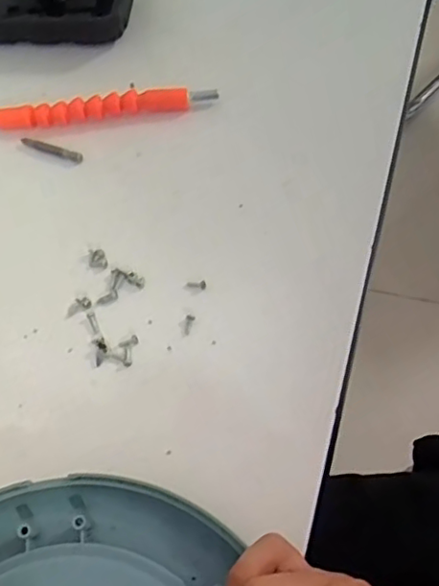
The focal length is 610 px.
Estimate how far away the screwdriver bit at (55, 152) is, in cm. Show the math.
Opposite edges: (20, 140), (82, 159)
Real span ≈ 4.6 cm
Apparent span = sqrt((82 - 20)^2 + (159 - 140)^2) = 65 px
Depth = focal length * real span / apparent span = 610 * 4.6 / 65 = 43.2 cm
